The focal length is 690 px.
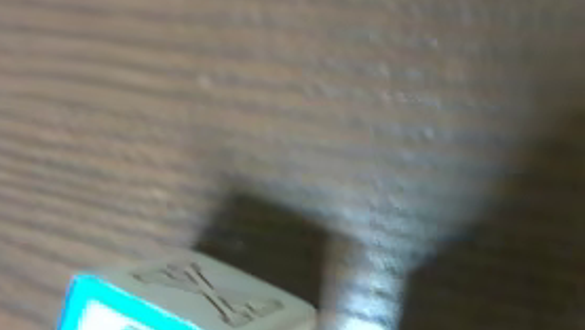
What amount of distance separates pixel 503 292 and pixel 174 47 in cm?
7.8

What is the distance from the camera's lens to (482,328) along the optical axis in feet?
0.374

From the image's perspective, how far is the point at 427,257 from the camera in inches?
4.66

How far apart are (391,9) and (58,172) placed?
7.8 cm

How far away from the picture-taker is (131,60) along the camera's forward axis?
0.146 metres

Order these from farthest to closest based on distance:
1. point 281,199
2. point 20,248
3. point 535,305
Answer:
1. point 20,248
2. point 281,199
3. point 535,305

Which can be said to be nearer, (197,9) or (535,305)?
(535,305)

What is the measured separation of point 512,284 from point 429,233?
17mm

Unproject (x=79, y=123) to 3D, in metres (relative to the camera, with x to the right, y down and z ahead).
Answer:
(-0.042, -0.008, 0.151)

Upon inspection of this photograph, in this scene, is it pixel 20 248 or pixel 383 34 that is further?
pixel 20 248

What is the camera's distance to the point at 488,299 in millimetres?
114

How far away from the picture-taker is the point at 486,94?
11.4 cm

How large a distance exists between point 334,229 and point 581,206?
44 mm

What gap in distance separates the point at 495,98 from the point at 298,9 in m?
0.040

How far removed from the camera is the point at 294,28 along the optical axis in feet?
0.427

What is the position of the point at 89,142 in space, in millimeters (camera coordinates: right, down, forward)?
(-40, -4, 150)

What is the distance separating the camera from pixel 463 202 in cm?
11.6

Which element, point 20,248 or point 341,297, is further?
point 20,248

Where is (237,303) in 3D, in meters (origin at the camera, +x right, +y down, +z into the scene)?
(-0.009, 0.023, 0.118)

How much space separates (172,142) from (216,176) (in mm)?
12

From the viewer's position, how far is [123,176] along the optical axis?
0.480 feet

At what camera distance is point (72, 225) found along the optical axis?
152 mm

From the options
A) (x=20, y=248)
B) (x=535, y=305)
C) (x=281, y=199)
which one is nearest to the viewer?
(x=535, y=305)
